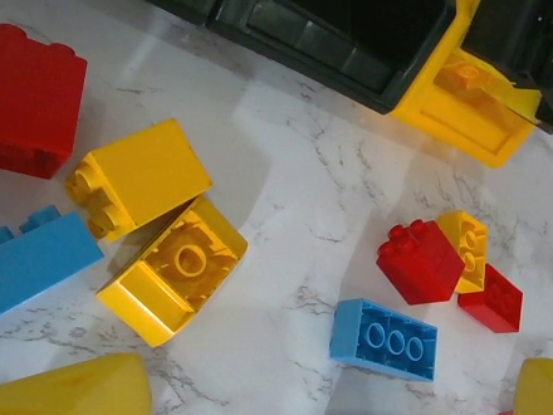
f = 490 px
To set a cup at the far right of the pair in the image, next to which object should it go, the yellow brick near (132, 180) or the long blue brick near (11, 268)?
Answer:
the yellow brick
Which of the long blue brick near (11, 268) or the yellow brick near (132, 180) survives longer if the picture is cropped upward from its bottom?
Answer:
the yellow brick
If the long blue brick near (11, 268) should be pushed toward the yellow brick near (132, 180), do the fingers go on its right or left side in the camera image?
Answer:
left
